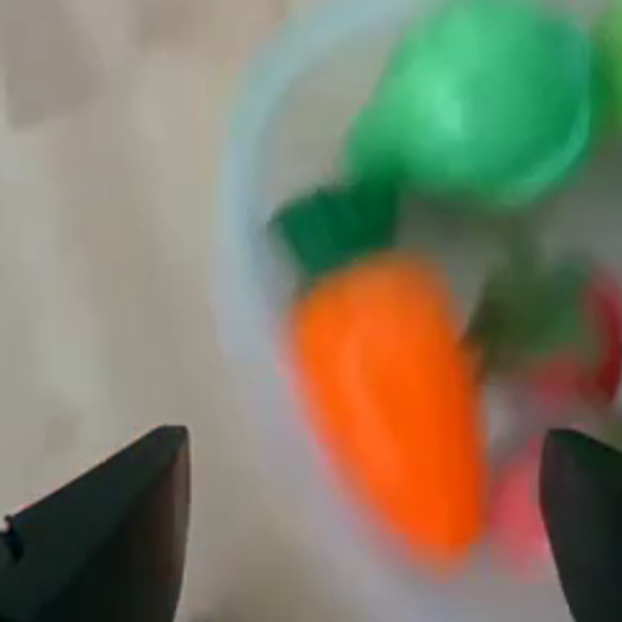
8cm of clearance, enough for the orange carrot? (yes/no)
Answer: yes
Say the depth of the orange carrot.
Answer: 17.6cm
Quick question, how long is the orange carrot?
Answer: 8.8cm
